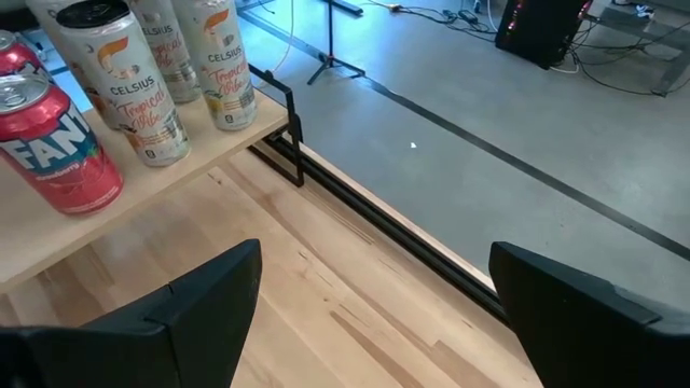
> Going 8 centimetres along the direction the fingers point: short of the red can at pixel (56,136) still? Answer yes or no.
Yes
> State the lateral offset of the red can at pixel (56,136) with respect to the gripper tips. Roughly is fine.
Left 25 centimetres
